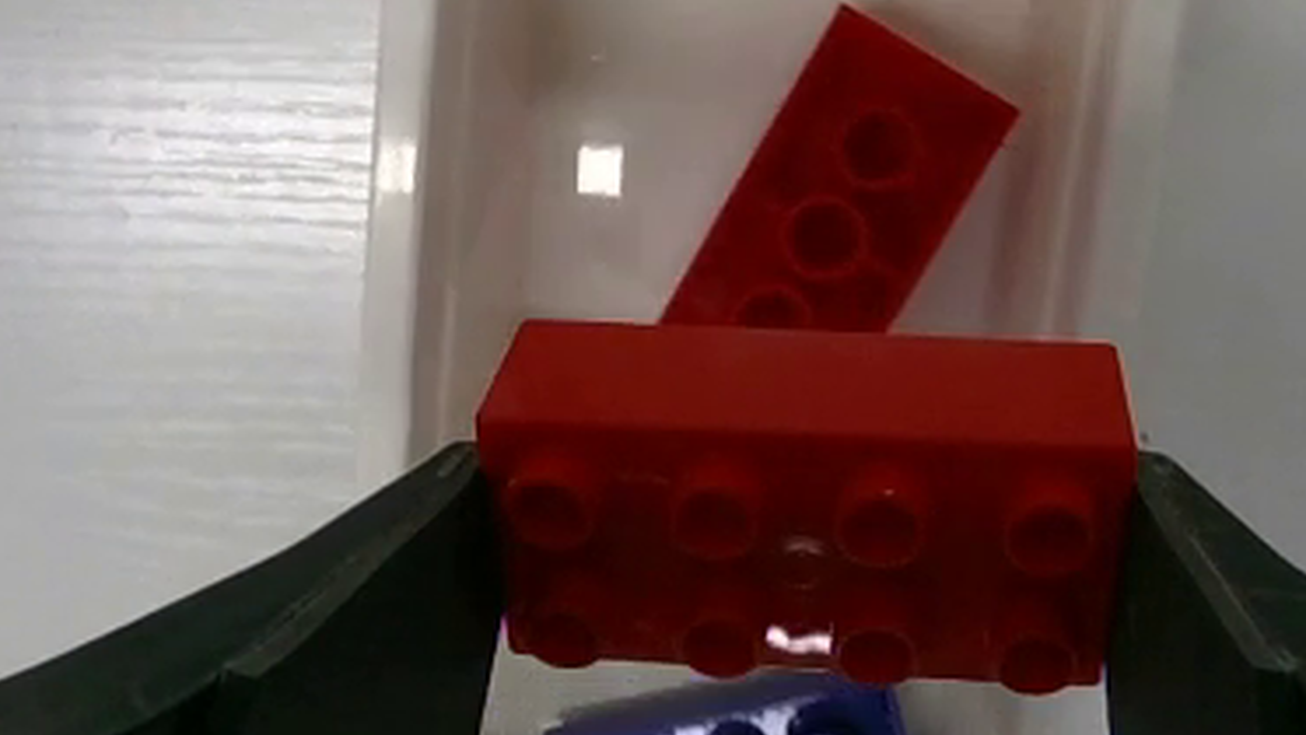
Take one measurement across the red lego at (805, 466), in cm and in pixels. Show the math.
Actual size ≈ 3.4 cm
Endpoints: (796, 663), (812, 334)
Size in the image = √((812 − 796)² + (663 − 334)²) = 329 px
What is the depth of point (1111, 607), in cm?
12.8
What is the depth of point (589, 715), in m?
0.247
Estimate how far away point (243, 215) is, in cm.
23.3
